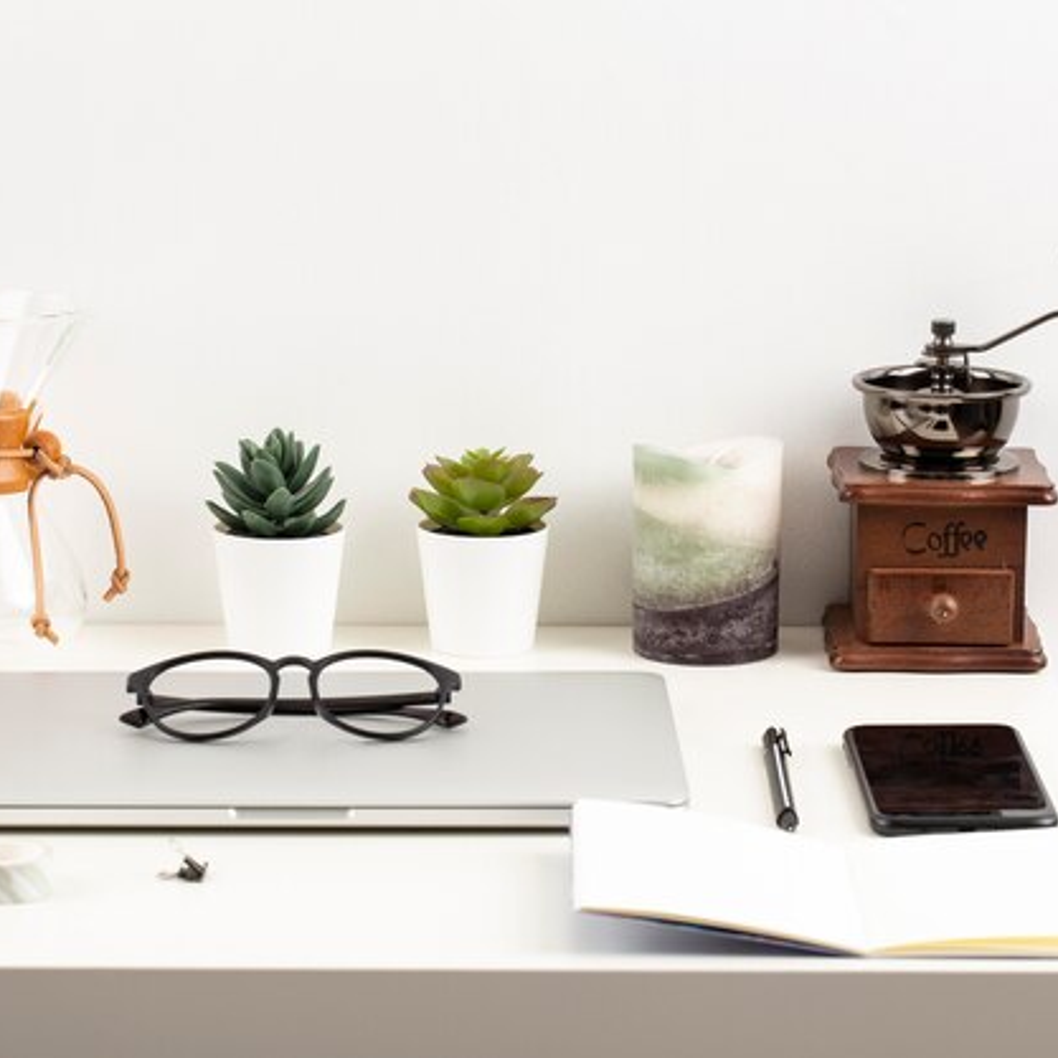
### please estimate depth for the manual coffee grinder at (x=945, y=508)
About 162cm.

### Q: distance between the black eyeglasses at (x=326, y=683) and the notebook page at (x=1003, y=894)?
I get 36cm.

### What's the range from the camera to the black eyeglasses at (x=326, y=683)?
159cm or so.

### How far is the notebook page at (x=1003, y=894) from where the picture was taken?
135cm or so.

